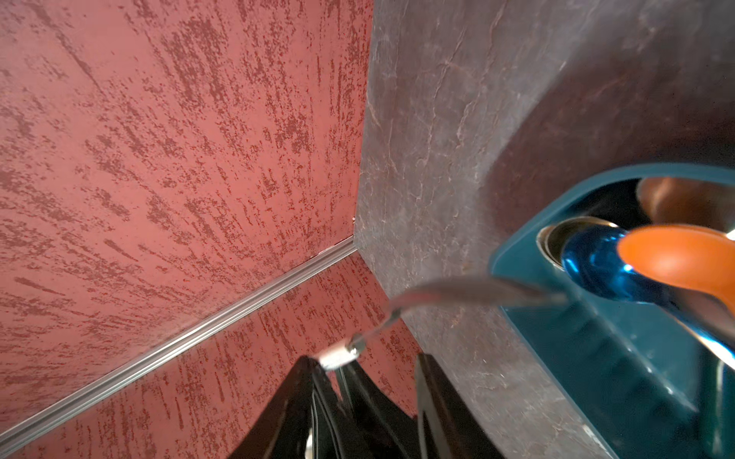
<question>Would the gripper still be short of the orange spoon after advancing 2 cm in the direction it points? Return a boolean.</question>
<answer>True</answer>
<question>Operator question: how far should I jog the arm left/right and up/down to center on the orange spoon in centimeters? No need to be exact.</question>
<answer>Right 15 cm, up 2 cm</answer>
